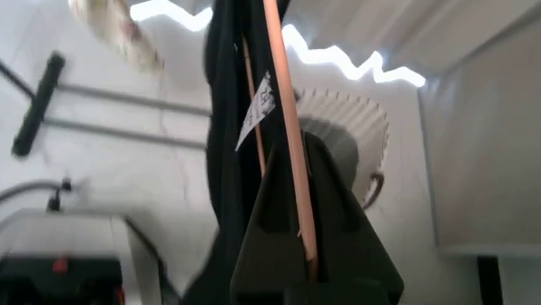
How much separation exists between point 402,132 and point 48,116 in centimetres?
149.2

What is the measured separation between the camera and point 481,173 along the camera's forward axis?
1.154 m

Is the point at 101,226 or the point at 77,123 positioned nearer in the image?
the point at 101,226

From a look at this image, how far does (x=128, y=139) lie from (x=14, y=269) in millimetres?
534

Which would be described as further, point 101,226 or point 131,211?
point 131,211

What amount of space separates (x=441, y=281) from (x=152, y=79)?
1542mm

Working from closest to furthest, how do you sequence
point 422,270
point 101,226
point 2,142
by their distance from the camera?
1. point 101,226
2. point 2,142
3. point 422,270

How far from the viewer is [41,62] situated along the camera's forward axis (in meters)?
1.098

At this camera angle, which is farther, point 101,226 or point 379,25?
point 379,25

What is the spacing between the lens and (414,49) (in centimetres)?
125.4

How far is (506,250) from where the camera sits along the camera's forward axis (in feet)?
3.418

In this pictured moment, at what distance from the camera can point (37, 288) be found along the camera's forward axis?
2.332ft

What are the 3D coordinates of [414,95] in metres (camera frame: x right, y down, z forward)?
(0.728, -0.288, 1.456)

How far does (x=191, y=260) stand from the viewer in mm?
1033

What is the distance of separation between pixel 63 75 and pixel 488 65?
1.701 metres

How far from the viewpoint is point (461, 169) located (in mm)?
1238

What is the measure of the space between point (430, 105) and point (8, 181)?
5.770 ft

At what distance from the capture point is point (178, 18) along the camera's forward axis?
49.74 inches

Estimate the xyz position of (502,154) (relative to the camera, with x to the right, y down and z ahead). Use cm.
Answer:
(88.6, 0.9, 109.2)

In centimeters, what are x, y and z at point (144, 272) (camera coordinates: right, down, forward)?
(-32.6, 31.2, 76.0)

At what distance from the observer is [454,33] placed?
1137 millimetres

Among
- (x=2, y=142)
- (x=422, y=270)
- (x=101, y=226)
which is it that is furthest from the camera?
(x=422, y=270)

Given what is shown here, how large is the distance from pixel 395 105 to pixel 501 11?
0.535 meters
